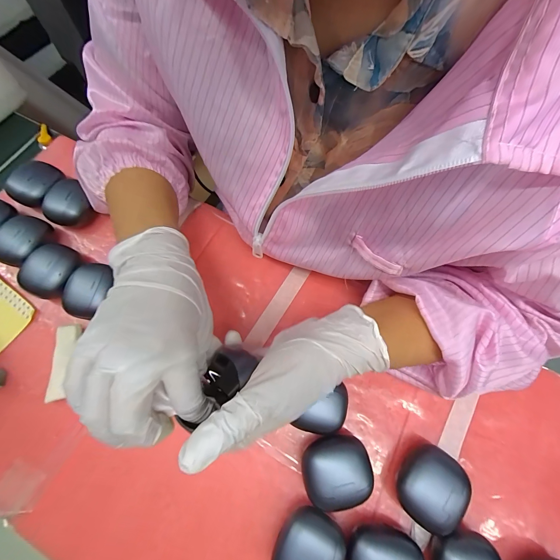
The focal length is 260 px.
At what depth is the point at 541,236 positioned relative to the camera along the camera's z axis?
13.0 centimetres

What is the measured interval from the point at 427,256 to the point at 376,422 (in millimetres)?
169

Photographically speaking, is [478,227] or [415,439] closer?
[478,227]

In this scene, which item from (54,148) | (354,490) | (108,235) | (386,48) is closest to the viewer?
(386,48)

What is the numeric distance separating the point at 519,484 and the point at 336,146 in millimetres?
340

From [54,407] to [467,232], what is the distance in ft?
1.197

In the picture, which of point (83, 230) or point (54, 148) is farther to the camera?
point (54, 148)

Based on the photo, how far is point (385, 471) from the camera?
0.235 m

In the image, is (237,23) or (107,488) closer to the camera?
(237,23)

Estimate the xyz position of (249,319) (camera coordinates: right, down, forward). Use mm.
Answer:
(-32, 42, 279)

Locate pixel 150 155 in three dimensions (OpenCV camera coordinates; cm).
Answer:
(-12.2, -11.7, 24.6)

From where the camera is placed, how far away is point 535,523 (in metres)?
0.225

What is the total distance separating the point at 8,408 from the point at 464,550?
40.5 cm

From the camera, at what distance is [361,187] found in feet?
0.478

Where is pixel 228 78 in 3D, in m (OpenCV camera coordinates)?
(-0.036, -0.141, 0.183)

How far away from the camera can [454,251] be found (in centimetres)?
15.8

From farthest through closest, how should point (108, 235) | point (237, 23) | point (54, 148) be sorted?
point (54, 148), point (108, 235), point (237, 23)

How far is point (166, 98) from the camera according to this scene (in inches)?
9.99

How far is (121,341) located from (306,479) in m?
0.181

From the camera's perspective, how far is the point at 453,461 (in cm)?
22.1

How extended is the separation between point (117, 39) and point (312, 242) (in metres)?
0.232

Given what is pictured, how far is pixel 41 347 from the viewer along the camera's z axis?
26.7 cm

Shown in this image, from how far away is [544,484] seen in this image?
24.0cm
